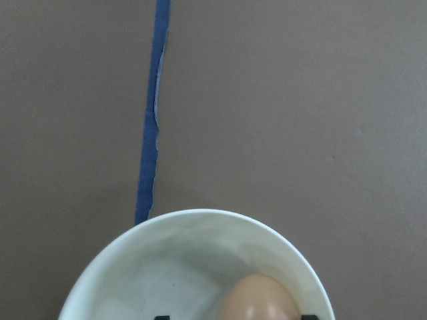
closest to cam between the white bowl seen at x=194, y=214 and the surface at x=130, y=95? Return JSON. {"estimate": "white bowl seen at x=194, y=214"}
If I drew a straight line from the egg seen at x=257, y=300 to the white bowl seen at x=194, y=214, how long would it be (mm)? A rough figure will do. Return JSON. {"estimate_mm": 59}
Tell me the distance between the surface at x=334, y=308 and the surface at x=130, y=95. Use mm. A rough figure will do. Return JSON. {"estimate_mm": 180}
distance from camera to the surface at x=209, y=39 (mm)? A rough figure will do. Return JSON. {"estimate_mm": 210}
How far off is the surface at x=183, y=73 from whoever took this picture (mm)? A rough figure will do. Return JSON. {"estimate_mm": 203}
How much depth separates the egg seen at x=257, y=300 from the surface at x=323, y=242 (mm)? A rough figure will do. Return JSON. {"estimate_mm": 30}
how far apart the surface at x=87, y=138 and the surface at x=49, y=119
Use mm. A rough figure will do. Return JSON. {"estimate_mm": 26}
